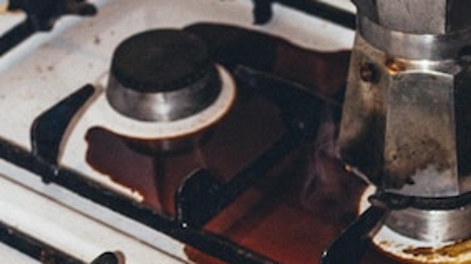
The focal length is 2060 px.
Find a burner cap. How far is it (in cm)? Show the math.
Position in the image: (161, 77)
Edge pixels: (108, 80), (218, 72)
Size in pixels = sqrt((218 - 108)^2 + (80 - 72)^2) = 110 px
Real size: about 5.6 cm
Distance = focal length * real size / size in pixels = 2060 * 5.6 / 110 = 104.9 cm
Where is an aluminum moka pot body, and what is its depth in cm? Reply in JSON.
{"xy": [432, 4], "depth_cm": 90.1}
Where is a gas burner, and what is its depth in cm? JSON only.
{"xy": [460, 246], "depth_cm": 96.3}
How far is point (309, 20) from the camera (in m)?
1.129
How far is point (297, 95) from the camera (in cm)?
104.9
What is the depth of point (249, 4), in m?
1.151
